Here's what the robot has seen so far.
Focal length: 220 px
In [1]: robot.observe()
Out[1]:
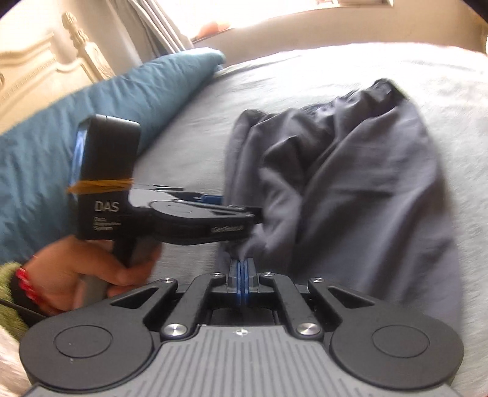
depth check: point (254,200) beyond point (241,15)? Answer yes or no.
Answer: no
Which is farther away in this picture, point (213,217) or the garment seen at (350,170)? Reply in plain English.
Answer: The garment seen at (350,170) is the farther one.
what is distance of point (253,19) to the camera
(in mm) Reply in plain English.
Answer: It's 1063 millimetres away.
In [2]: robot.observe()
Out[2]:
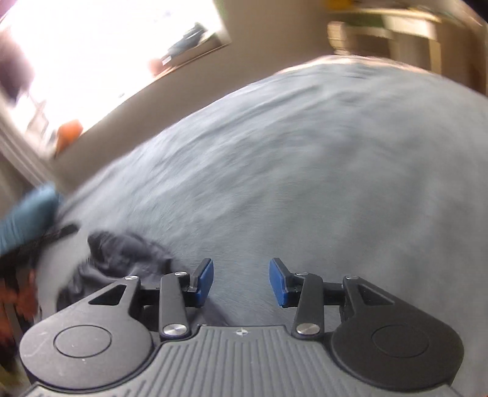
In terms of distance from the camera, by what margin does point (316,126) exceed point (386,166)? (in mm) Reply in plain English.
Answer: 117 millimetres more distance.
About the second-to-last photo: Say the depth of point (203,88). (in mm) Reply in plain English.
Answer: I'd estimate 707 millimetres.
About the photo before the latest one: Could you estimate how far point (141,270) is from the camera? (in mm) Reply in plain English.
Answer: The depth is 172 millimetres.
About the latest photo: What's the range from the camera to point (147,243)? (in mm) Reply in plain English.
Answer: Looks like 309 millimetres.
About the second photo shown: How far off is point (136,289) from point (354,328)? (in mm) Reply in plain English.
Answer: Somewhere around 75 millimetres.
